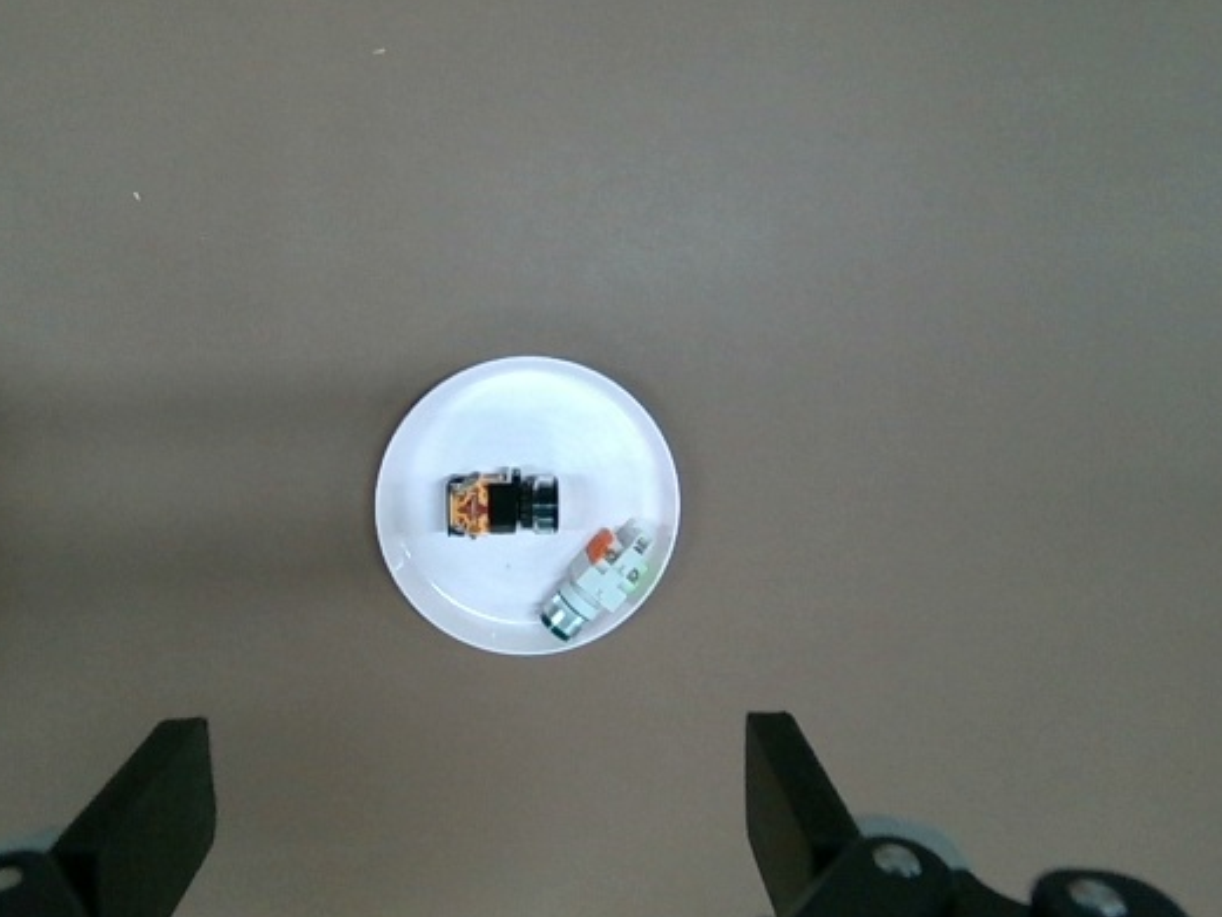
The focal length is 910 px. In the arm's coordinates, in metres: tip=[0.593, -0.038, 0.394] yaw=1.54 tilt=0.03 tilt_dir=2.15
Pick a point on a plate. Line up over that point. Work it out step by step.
Plate: pixel (533, 423)
Where the gripper would land: (496, 437)
Offset right in the image ≈ 0.023 m
Offset up in the image ≈ 0.009 m
Image right, in the arm's axes = (cos(yaw), sin(yaw)) = (cos(1.54), sin(1.54)) = (0.031, 1.000)
Image up, in the arm's axes = (-sin(yaw), cos(yaw)) = (-1.000, 0.031)
Move = offset right × image right + offset up × image up = 0.023 × (0.031, 1.000) + 0.009 × (-1.000, 0.031) = (-0.008, 0.023) m
Target = tip + move = (0.593, -0.038) + (-0.008, 0.023) = (0.585, -0.015) m
Length of the move = √((-0.008)² + 0.023²) = 0.024 m
Lined up before moving (within 0.02 m)? 0.024 ≥ 0.02, so no
